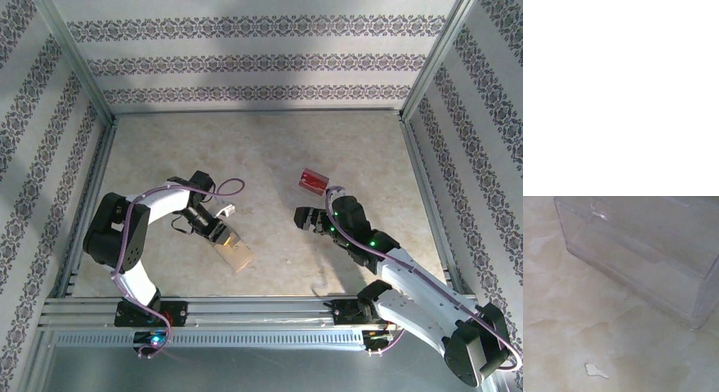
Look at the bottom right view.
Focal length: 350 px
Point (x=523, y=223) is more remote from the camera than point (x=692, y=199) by 1.4 in.
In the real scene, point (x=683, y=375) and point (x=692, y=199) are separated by 4.3 in, point to point.
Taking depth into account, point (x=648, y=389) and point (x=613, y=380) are 0.8 in apart.
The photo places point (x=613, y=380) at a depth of 8.5 in.
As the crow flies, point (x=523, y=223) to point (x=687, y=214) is 4.9 in.
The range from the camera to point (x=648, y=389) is 8.2 in.
